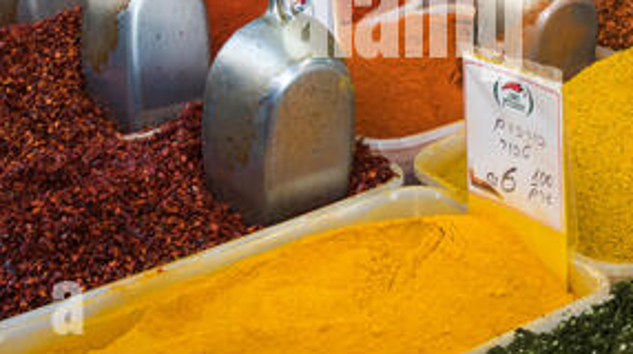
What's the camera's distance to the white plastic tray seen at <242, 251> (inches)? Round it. 44
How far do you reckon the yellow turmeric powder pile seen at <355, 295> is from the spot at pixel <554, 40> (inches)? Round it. 13
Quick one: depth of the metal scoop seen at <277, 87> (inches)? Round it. 45
